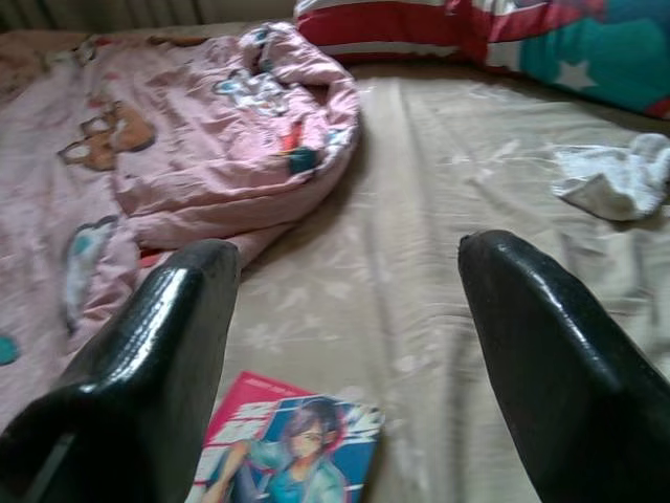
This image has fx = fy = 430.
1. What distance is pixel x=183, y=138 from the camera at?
Pixel x=183, y=138 lies at roughly 65.3 centimeters from the camera.
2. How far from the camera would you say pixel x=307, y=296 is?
Pixel x=307, y=296 is at a depth of 44.4 centimeters.
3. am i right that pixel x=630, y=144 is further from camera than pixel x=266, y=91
no
